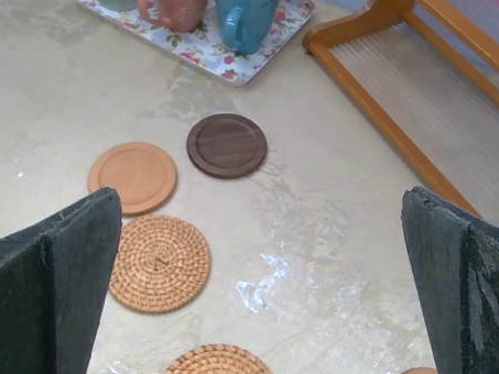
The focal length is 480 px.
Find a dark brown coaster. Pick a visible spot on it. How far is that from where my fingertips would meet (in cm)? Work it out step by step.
Where the fingertips would meet: pixel (261, 196), depth ≈ 15.0 cm
Dark brown coaster: pixel (227, 142), depth ≈ 54.3 cm
Ahead = object depth - fingertip depth = 54.3 - 15.0 = 39.3 cm
Right of the fingertips ≈ -4.3 cm
Down from the fingertips ≈ -2.1 cm
Distance = √(ahead² + right² + down²) = √(39.3² + (-4.3)² + (-2.1)²) = 39.6 cm
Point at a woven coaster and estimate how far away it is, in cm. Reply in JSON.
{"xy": [217, 373], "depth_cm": 39.8}
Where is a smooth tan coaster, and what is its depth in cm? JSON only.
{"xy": [132, 169], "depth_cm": 50.8}
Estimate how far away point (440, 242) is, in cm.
11.8
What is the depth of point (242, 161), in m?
0.530
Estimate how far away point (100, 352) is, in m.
0.402
